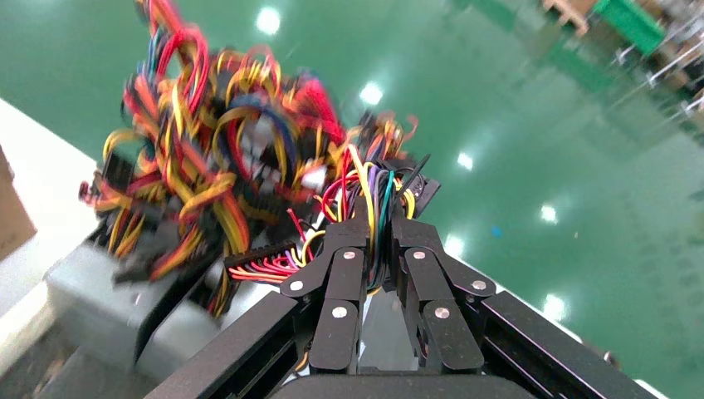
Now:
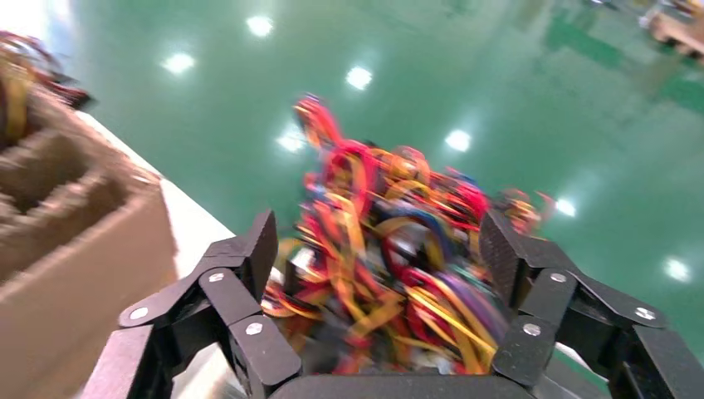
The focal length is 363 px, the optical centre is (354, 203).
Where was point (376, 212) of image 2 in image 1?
[217, 105]
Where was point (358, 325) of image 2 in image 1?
[186, 206]
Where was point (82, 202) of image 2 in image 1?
out of view
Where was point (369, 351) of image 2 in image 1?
[201, 235]
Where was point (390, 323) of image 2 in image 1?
[221, 204]
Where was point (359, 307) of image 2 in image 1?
[186, 189]
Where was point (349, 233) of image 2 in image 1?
[174, 113]
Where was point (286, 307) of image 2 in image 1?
[109, 199]
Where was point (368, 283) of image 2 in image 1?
[197, 165]
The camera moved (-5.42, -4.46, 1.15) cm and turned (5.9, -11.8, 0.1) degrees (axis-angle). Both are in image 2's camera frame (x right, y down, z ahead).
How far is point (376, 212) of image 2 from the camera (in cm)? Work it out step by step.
Same point in image 1: (217, 105)
Lens distortion: small
Without the rotation = (217, 105) rotated by (-5.9, 11.8, -0.1) degrees = (299, 148)
Shift in x = 299 - 376 = -77 px
Pixels from centre = 299 - 354 = -55 px
Depth = (focal length × move right - pixels from centre × move ahead) / shift = (363 × (-5.42) - (-55) × 1.15) / (-77) = (-1967.46 - (-63.25)) / (-77) = -1904.21 / (-77) = 24.7 cm
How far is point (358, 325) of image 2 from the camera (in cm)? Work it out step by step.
Same point in image 1: (186, 206)
Lens distortion: small
Without the rotation = (186, 206) rotated by (-5.9, 11.8, -0.1) degrees = (269, 242)
Shift in x = 269 - 358 = -89 px
Pixels from centre = 269 - 354 = -85 px
Depth = (focal length × move right - pixels from centre × move ahead) / shift = (363 × (-5.42) - (-85) × 1.15) / (-89) = (-1967.46 - (-97.75)) / (-89) = -1869.71 / (-89) = 21.0 cm
